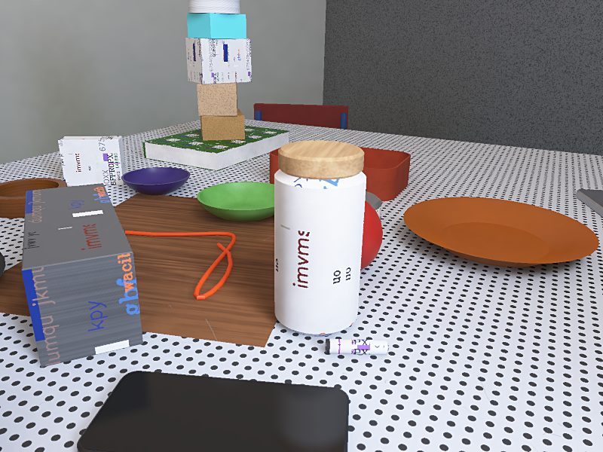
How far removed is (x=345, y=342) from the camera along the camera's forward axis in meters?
0.359

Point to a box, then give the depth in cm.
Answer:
[78,274], 33.1 cm

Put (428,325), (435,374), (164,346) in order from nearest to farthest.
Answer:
(435,374) → (164,346) → (428,325)

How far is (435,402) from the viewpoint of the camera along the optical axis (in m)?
0.316

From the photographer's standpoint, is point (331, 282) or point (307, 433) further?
point (331, 282)

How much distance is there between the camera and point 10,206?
1.977 ft

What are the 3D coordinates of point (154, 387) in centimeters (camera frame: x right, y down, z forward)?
(-9.1, 10.0, 31.3)

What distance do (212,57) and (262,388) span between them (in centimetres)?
68.5

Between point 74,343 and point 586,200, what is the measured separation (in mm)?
658

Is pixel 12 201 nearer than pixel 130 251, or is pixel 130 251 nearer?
pixel 130 251

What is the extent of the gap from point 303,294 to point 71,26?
8.865 ft

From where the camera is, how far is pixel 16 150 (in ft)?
8.374

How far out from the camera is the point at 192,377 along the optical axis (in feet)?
1.057

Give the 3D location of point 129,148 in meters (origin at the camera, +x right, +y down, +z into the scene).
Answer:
(-0.333, -0.149, 0.973)

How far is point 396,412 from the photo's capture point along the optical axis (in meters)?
0.308

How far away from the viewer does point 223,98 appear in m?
0.883

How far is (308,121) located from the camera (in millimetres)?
2244

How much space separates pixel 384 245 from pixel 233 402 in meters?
0.293
